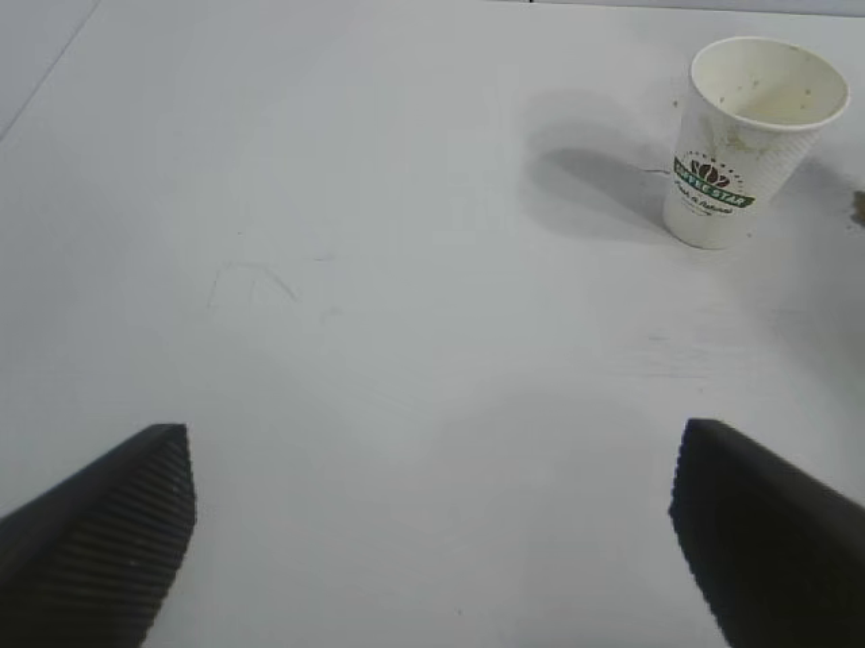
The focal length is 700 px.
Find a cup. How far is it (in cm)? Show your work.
Pixel: (764, 95)
Opposite edges: (687, 99), (787, 177)
Apparent size = √((787 - 687)² + (177 - 99)²) = 127 px
True size ≈ 7.7 cm
Depth = focal length · true size / apparent size = 700 · 7.7 / 127 = 42.4 cm
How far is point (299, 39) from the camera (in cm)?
62.2
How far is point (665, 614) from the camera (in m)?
0.341
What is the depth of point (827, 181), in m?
0.522
